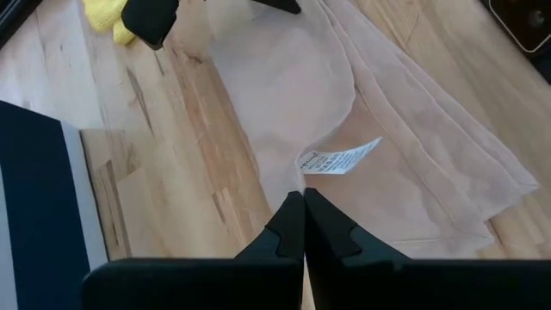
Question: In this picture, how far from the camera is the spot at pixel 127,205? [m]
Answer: About 0.296 meters from the camera.

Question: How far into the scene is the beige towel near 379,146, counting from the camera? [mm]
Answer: That's 197 millimeters.

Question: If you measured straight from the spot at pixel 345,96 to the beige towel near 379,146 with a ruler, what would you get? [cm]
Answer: I get 4.6 centimeters.

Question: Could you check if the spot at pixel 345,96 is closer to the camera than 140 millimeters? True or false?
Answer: false

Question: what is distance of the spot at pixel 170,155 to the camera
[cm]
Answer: Somewhere near 27.9 centimeters.

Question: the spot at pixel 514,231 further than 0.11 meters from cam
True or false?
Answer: true

